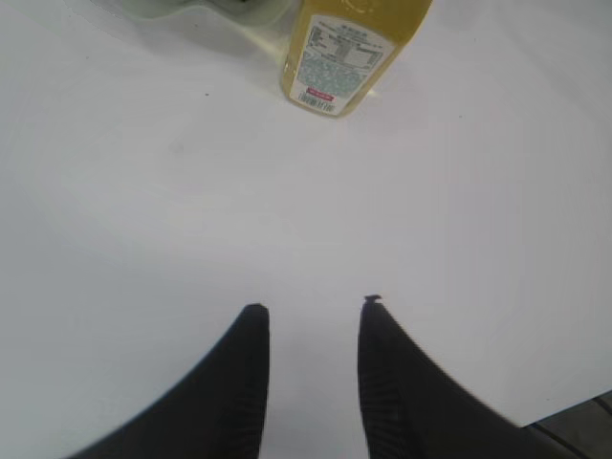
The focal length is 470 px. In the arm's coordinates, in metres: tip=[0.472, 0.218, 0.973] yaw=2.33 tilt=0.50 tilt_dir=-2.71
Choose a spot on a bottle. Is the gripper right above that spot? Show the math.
Bottle: pixel (344, 49)
Where the gripper would land: (259, 291)
Gap right in the picture: about 0.034 m
Gap up in the picture: about 0.128 m
Picture right, in the arm's axes = (cos(yaw), sin(yaw)) = (cos(2.33), sin(2.33)) = (-0.688, 0.725)
Picture up, in the arm's axes = (-sin(yaw), cos(yaw)) = (-0.725, -0.688)
Move = gap right * picture right + gap up * picture up = 0.034 * (-0.688, 0.725) + 0.128 * (-0.725, -0.688) = (-0.116, -0.063) m
Target = tip + move = (0.472, 0.218) + (-0.116, -0.063) = (0.356, 0.155) m
Length of the move = sqrt((-0.116)^2 + (-0.063)^2) = 0.132 m
Lined up (within 0.02 m)? 0.132 >= 0.02, so no
